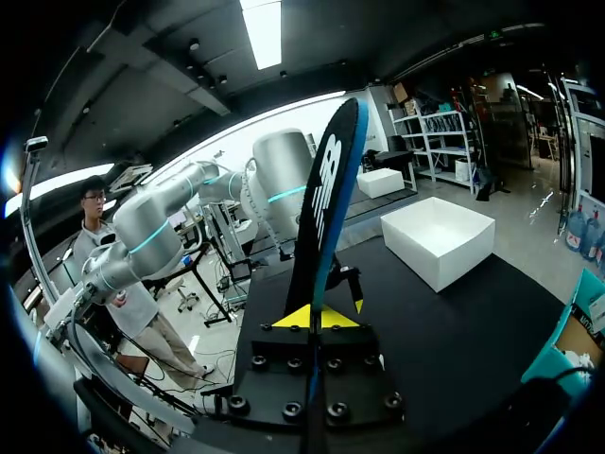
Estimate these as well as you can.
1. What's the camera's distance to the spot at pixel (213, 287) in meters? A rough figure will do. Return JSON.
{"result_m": 2.7}
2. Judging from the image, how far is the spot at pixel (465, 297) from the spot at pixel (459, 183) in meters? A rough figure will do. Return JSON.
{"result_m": 3.3}
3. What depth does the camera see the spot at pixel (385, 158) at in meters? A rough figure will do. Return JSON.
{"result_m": 3.2}
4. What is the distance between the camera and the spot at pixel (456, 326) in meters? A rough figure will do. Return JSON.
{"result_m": 0.4}
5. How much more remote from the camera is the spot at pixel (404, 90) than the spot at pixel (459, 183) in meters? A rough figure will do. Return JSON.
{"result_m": 0.5}
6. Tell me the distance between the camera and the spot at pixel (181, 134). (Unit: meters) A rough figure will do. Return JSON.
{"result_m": 3.7}
